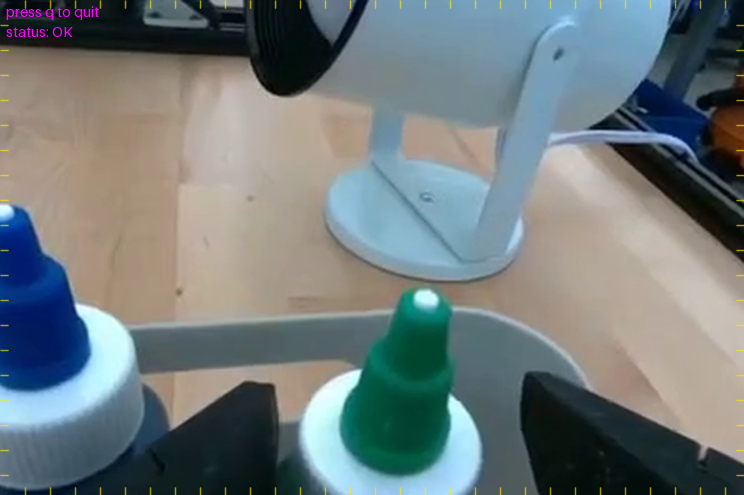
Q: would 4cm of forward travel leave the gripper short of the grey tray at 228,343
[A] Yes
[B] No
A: B
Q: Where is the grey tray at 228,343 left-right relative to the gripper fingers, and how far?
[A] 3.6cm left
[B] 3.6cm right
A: A
